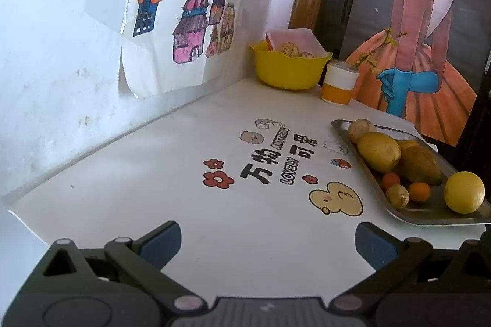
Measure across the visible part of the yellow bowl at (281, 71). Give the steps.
True size ≈ 16.2 cm
Edges: (255, 60), (321, 73)
Size in the image = √((321 - 255)² + (73 - 60)²) = 67 px
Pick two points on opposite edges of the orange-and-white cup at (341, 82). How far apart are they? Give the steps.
True size ≈ 7.3 cm
Edges: (324, 78), (353, 86)
Size in the image = √((353 - 324)² + (86 - 78)²) = 30 px
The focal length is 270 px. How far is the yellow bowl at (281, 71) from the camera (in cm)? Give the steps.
Depth = focal length · true size / size in the image = 270 · 16.2 / 67 = 65.3 cm
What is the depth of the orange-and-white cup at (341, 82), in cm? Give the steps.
Depth = focal length · true size / size in the image = 270 · 7.3 / 30 = 65.7 cm
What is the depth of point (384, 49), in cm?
86.2
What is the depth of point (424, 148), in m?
0.332
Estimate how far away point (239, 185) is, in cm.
25.9
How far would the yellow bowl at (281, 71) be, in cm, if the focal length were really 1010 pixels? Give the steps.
Depth = focal length · true size / size in the image = 1010 · 16.2 / 67 = 244.2 cm
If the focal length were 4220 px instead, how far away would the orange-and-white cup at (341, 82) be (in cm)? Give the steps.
Depth = focal length · true size / size in the image = 4220 · 7.3 / 30 = 1026.9 cm
